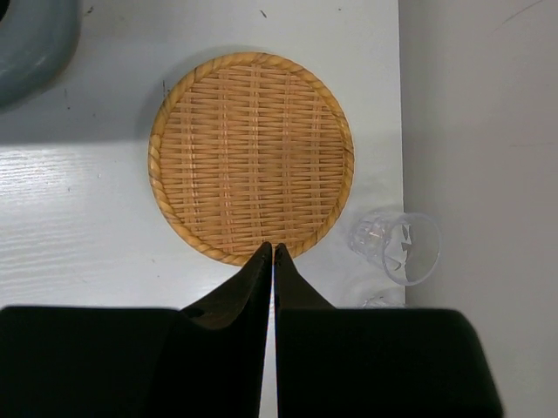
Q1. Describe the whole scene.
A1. A round, tan woven tray with a braided rim sits on a scuffed white surface. A clear cup is to its right near the surface's edge, and part of a grey-blue object shows in the top left corner. Black gripper jaws reach in from the bottom.

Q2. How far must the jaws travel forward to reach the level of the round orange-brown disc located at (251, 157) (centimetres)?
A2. 13.8 centimetres.

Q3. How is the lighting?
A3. Rather dim, with soft shadows.

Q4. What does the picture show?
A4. A round woven tray lies on a white surface near a clear cup, with dark gripper jaws at the bottom of the view.

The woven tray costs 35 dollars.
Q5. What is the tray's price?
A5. 35 dollars

